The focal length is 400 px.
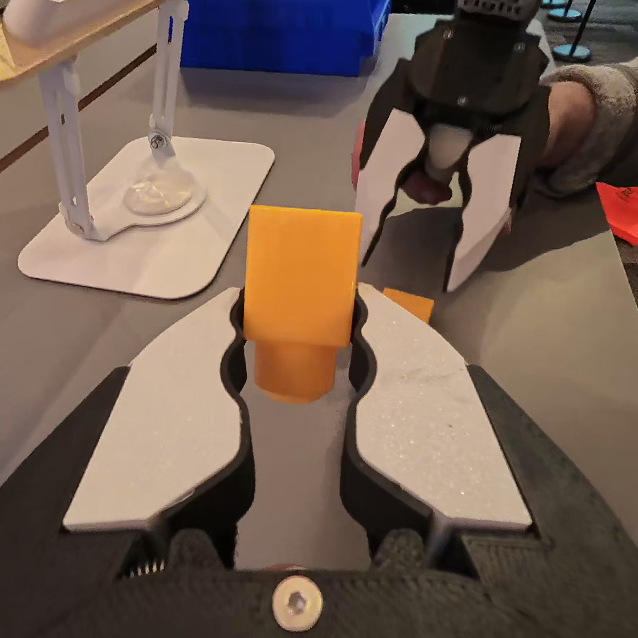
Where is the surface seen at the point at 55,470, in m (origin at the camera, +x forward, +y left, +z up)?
(0.066, 0.045, -0.026)

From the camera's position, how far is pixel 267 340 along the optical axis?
0.115m

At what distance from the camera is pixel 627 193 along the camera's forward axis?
157.2cm

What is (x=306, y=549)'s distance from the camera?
0.191 m

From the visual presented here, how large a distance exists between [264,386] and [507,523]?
0.247ft

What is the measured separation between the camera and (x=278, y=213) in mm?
111

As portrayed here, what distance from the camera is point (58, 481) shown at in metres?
0.064

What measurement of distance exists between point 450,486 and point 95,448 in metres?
0.062

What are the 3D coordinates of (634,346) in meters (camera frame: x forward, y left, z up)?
(0.268, -0.201, -0.018)

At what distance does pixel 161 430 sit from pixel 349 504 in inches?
1.51

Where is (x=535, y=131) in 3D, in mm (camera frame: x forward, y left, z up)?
(234, -120, 105)

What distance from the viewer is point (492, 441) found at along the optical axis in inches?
2.99

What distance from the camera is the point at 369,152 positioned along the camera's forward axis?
0.804 ft

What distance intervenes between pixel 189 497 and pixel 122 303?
0.863 feet

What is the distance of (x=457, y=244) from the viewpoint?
0.232m

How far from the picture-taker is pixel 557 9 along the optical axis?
3229 millimetres

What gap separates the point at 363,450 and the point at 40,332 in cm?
28.6
